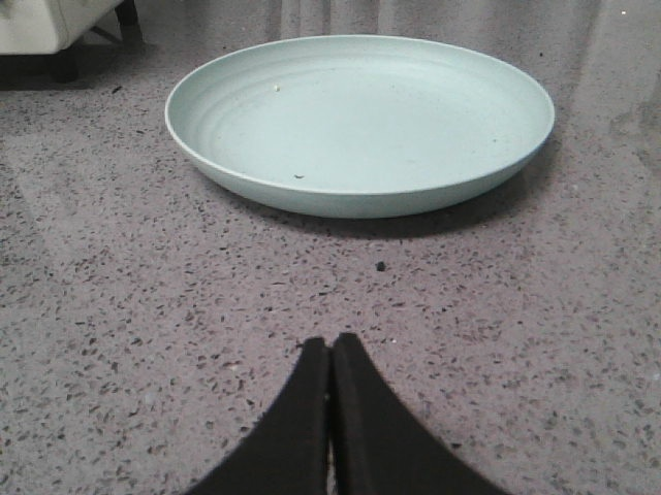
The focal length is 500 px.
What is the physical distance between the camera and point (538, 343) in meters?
0.171

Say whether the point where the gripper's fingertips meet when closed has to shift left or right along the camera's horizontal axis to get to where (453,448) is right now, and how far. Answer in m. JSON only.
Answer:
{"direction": "right", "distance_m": 0.033}

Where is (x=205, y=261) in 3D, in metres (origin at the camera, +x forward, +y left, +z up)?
(0.207, 0.053, -0.010)

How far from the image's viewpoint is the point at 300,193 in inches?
7.92

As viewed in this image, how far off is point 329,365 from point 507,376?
0.087m

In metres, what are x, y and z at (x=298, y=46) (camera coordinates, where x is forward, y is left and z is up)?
(0.347, 0.024, 0.130)

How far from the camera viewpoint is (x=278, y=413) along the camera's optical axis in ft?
0.267

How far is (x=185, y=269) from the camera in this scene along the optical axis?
20.3 centimetres

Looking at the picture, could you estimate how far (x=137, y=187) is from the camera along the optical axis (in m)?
0.251

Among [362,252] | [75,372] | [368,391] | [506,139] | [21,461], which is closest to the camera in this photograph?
[368,391]

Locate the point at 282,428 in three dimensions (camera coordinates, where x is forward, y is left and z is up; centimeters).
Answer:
(7.7, 0.8, -2.9)

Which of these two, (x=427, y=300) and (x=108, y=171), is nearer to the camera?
(x=427, y=300)

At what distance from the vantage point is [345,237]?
21.8 cm

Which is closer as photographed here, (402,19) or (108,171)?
(108,171)

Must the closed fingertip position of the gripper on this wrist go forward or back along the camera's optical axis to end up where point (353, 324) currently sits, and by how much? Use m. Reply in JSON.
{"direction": "forward", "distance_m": 0.061}

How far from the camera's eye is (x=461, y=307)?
0.605ft

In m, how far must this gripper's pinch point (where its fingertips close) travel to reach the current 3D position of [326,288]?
0.077

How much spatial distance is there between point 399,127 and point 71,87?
0.758 ft

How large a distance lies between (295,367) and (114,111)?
279mm

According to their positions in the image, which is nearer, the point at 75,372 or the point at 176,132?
the point at 75,372

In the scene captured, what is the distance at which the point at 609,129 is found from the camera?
29.8cm

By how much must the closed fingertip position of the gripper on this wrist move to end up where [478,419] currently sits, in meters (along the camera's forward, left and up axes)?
(0.032, -0.042, -0.022)

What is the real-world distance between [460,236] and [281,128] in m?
0.129

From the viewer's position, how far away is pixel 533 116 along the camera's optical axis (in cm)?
26.6

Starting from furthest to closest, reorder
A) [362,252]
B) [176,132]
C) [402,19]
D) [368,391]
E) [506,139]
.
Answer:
[402,19] > [506,139] > [176,132] > [362,252] > [368,391]

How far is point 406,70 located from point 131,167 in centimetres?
19.0

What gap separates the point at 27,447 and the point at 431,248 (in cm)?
15.4
